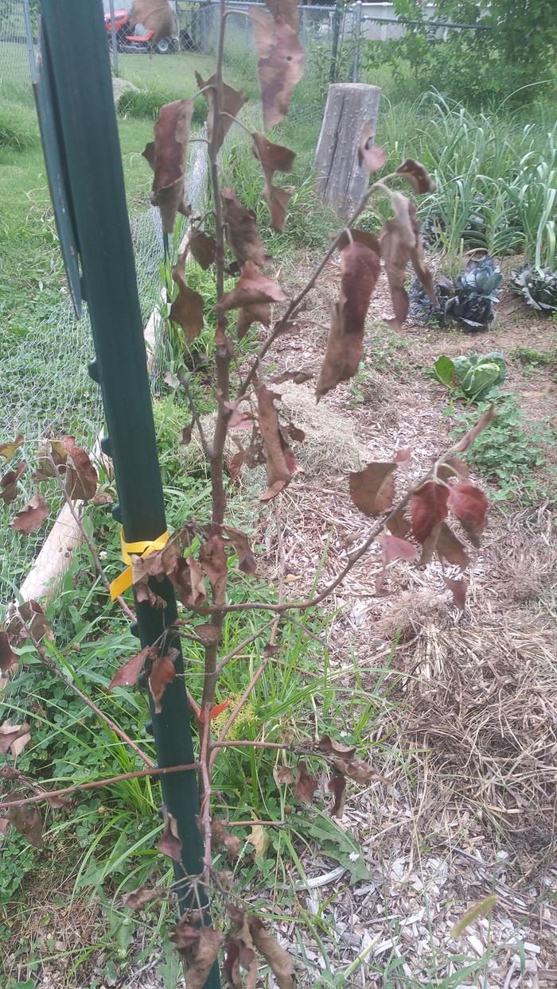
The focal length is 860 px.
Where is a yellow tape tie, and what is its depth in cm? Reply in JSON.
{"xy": [126, 559], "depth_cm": 66.7}
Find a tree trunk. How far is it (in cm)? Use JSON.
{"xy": [344, 145], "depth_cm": 313.6}
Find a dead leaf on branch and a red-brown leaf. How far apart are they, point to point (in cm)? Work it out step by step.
Dead leaf on branch: at (349, 316), depth ~ 48.1 cm
Red-brown leaf: at (170, 159), depth ~ 50.2 cm
Difference across the image ~ 14.0 cm
Depth difference = 50.2 - 48.1 = 2.1 cm
Distance = sqrt(difference across the image**2 + depth difference**2) = sqrt(14.0**2 + 2.1**2) = 14.2 cm
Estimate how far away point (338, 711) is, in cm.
113.8
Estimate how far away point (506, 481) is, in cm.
166.0
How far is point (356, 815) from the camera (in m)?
1.082
